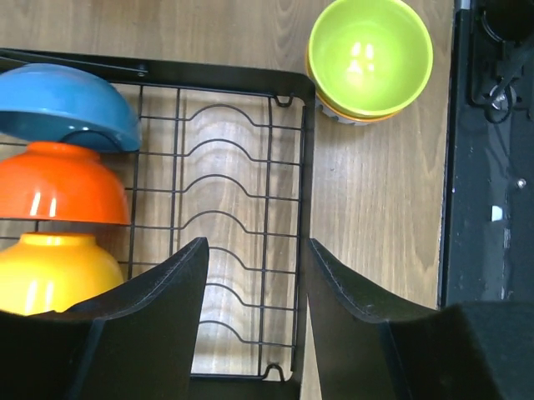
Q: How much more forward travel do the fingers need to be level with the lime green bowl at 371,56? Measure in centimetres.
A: 23.0 cm
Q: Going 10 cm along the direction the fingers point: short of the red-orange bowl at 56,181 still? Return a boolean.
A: false
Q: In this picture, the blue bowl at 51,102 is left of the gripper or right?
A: left
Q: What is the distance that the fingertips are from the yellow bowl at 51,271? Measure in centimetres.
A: 17.2 cm
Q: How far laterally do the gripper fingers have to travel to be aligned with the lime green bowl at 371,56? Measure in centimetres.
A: right: 10.6 cm
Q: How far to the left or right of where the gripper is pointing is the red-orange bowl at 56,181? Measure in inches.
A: left: 5.6 in
